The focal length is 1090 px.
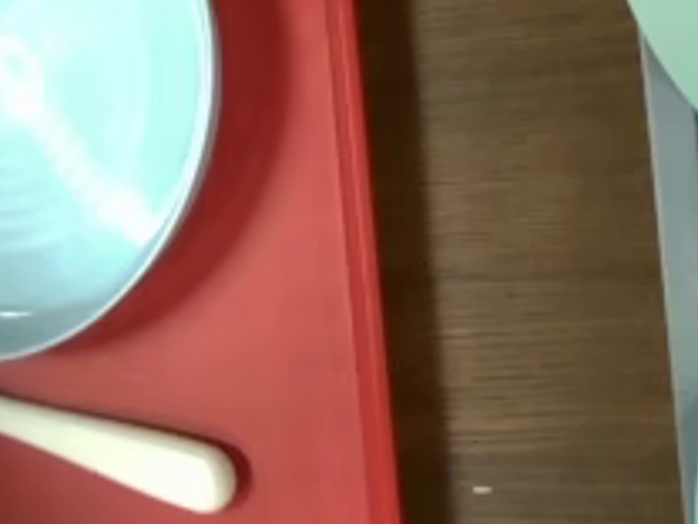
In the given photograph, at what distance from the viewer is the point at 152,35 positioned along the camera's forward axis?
0.362 meters

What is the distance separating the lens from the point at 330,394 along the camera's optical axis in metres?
0.345

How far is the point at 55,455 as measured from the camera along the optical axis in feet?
1.262

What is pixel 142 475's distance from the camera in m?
0.369

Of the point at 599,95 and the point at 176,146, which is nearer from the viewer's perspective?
the point at 599,95

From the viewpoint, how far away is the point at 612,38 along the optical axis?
1.006ft

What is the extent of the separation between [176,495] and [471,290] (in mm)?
118

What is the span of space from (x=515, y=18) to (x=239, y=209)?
0.350 ft

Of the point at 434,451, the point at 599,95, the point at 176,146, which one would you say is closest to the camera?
the point at 599,95

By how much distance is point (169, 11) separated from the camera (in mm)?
359

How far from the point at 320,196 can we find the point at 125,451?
0.107 m

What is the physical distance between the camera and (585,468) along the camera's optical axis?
1.033 ft

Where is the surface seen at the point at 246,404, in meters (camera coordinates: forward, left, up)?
(0.358, 0.031, -0.045)

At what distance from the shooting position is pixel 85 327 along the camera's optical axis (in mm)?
382

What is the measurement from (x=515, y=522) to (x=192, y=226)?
0.139 meters

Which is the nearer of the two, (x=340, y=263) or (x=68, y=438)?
(x=340, y=263)

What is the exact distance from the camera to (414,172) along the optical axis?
13.12 inches

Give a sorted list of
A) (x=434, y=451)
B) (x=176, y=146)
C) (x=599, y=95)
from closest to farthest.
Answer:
(x=599, y=95)
(x=434, y=451)
(x=176, y=146)

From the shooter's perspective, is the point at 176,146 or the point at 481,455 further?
the point at 176,146

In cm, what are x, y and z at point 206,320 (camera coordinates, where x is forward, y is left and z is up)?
(36.3, 4.4, -1.9)

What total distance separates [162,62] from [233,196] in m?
0.049

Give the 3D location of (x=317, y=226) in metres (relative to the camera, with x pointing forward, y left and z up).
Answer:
(0.345, 0.009, 0.011)

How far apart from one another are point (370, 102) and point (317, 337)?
75mm
